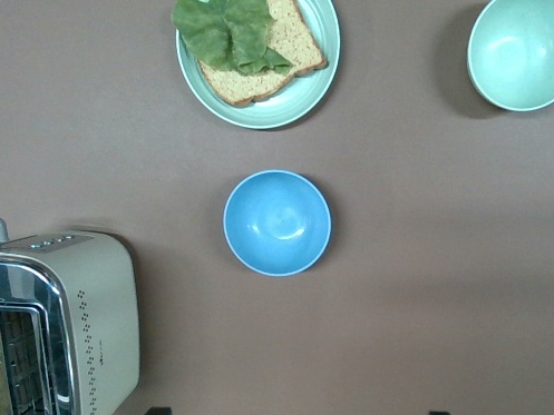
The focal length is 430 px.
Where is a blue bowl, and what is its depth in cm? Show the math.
Location: (275, 217)
Edges: (224, 223), (330, 223)
Size in the image = 330 - 224 = 106 px
Physical size: about 13.5 cm
Depth = focal length * physical size / size in the image = 430 * 13.5 / 106 = 54.8 cm
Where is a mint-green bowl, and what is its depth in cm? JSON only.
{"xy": [528, 43], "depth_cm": 52.6}
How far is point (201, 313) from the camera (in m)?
0.625
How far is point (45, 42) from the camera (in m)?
0.539
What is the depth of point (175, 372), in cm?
64.7
